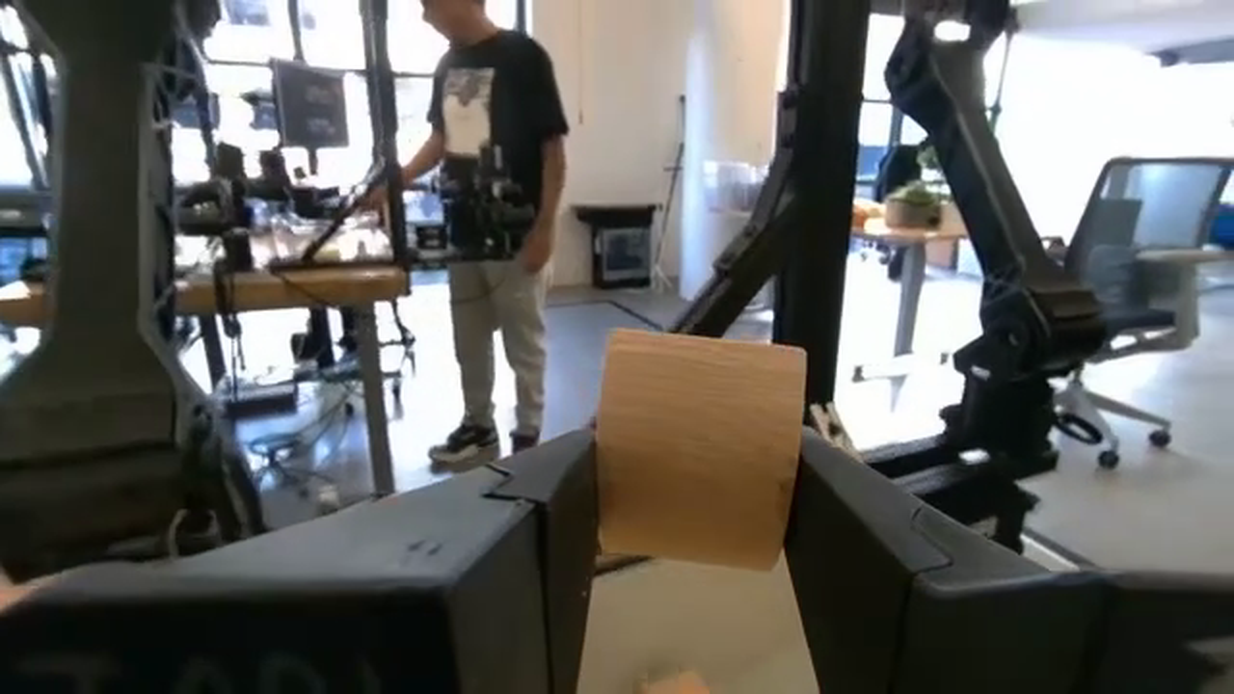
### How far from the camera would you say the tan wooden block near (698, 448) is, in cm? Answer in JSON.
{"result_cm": 9.6}

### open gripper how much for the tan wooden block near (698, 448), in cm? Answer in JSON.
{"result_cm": 3.1}

